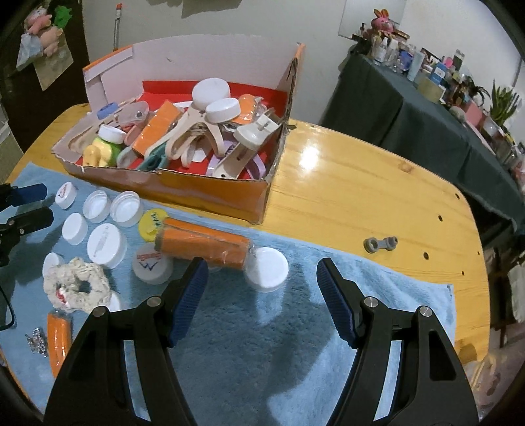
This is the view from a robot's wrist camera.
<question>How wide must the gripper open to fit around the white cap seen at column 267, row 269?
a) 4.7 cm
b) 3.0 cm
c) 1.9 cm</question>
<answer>b</answer>
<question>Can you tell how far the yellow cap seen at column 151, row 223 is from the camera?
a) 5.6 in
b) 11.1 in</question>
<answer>a</answer>
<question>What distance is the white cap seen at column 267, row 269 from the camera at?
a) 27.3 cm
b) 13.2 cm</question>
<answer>b</answer>
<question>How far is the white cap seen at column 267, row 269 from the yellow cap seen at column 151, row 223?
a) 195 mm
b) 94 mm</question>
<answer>b</answer>
